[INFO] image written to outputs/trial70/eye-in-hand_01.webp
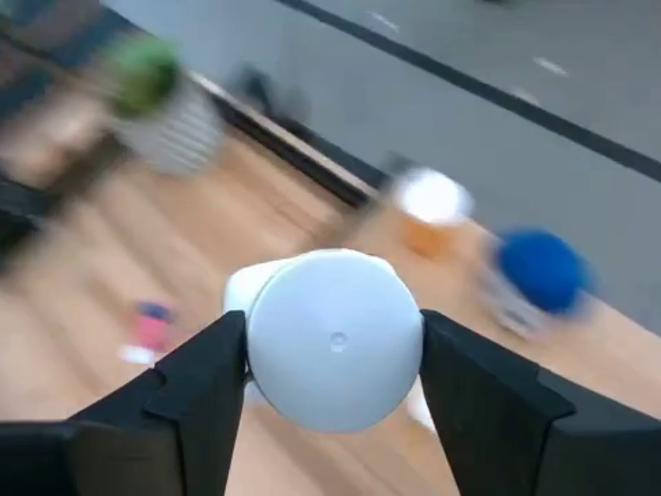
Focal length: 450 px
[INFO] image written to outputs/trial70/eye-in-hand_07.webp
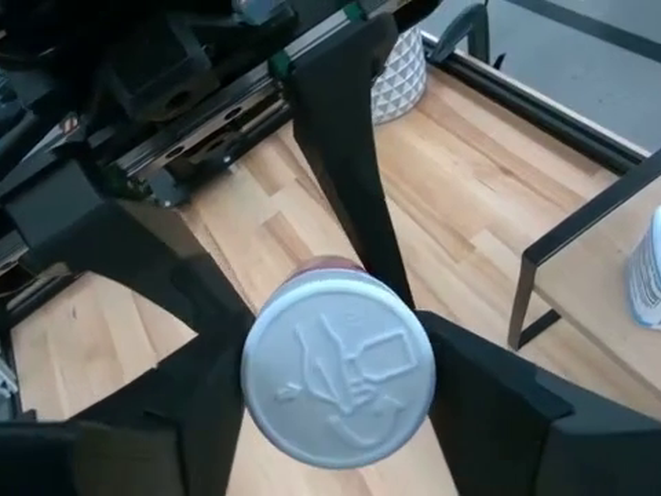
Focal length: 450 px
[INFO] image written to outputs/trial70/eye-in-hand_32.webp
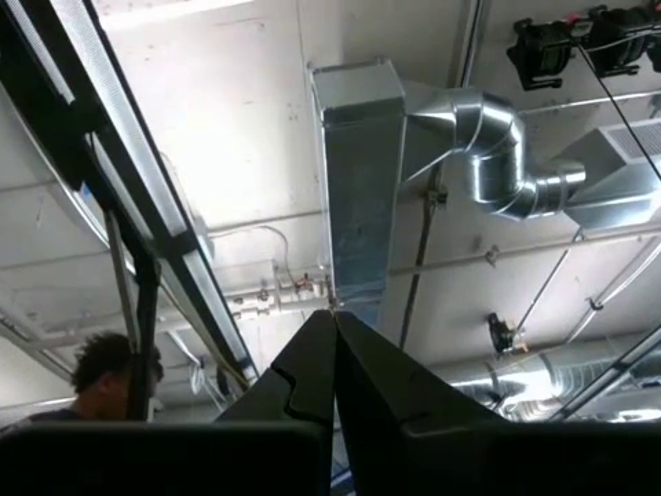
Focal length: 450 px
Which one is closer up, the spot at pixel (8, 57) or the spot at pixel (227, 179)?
spot at pixel (8, 57)
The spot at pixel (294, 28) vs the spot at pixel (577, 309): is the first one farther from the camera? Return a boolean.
False
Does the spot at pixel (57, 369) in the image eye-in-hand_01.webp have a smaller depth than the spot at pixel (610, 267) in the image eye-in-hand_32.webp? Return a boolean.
True
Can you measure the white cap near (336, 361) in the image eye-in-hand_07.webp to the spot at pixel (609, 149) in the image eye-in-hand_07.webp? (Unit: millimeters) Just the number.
507
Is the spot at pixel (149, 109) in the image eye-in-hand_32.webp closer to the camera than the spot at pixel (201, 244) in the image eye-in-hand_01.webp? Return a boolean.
False
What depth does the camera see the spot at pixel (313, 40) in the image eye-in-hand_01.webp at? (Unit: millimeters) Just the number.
2082
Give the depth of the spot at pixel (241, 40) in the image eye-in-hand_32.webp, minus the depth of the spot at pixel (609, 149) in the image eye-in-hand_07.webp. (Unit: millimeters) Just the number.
1492
